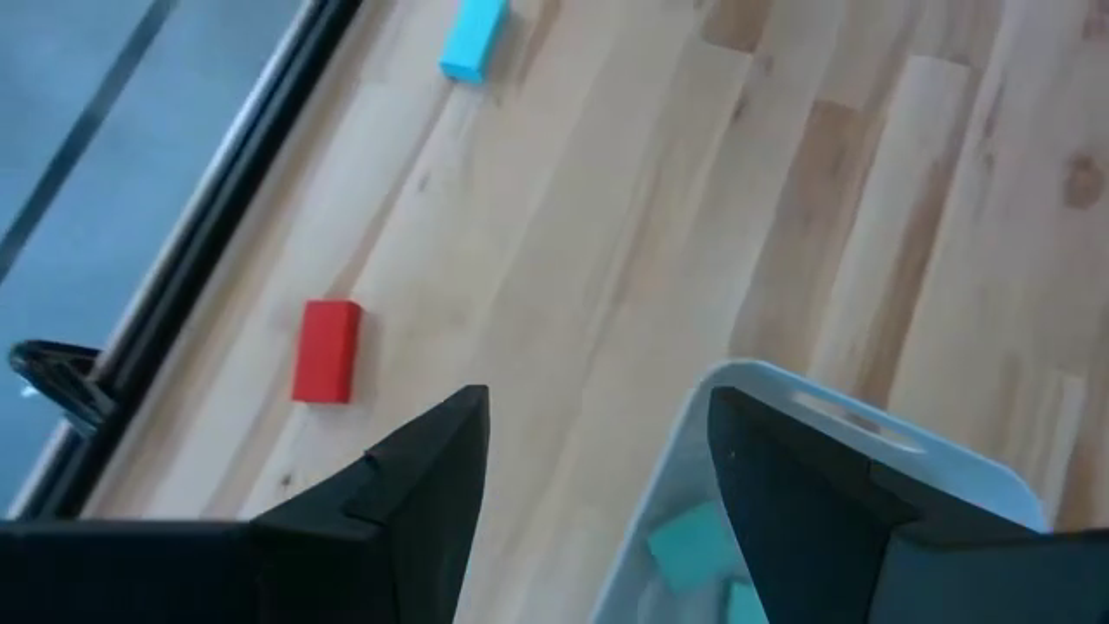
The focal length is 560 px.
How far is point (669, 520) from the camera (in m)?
0.294
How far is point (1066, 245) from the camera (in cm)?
30.9
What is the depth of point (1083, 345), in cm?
29.5
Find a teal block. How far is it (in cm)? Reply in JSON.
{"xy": [472, 42], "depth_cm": 36.8}
